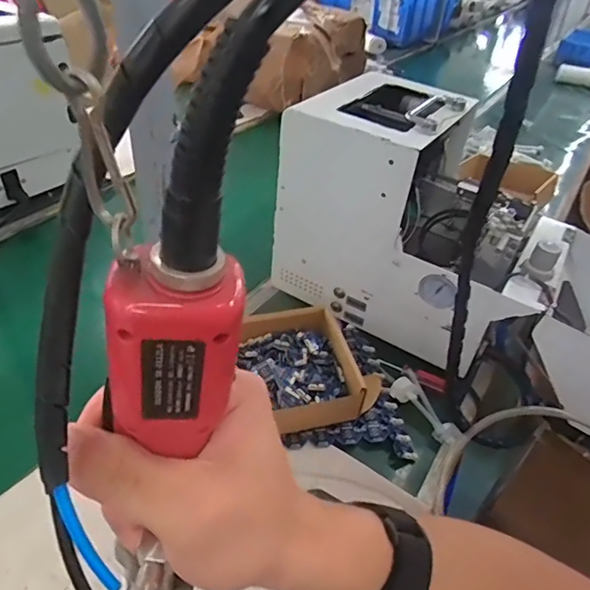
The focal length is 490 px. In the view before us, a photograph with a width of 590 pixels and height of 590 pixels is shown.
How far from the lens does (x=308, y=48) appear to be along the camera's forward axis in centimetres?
119.0

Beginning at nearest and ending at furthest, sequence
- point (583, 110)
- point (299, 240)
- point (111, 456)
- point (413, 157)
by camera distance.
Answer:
point (111, 456)
point (413, 157)
point (299, 240)
point (583, 110)

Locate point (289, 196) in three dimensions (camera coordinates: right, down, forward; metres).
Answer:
(-0.006, -0.124, 0.620)

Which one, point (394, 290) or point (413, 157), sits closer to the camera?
point (413, 157)

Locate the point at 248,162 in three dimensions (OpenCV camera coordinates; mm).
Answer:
(-130, -373, 1393)

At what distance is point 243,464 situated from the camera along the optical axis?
0.186 m

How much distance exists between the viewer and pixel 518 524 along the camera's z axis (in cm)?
79.1

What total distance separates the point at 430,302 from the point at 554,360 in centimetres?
14.9

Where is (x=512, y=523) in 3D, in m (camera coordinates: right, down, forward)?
(0.356, 0.373, 0.802)

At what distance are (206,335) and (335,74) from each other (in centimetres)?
132.8

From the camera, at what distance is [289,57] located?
1.158 meters

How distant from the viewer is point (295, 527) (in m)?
0.205

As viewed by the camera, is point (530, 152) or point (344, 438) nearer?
point (344, 438)

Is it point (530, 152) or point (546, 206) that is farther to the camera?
point (530, 152)

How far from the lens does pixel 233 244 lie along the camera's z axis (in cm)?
153.9

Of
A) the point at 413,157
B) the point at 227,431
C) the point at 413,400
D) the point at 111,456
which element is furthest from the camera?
the point at 413,400

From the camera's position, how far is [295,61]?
1.167m

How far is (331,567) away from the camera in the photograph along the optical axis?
21.6cm

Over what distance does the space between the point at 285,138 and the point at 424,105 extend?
7.78 inches

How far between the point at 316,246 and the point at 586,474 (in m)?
0.504

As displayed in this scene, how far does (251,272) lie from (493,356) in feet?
3.365

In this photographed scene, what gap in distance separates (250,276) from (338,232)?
96.4cm

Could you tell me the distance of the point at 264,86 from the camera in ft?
3.930
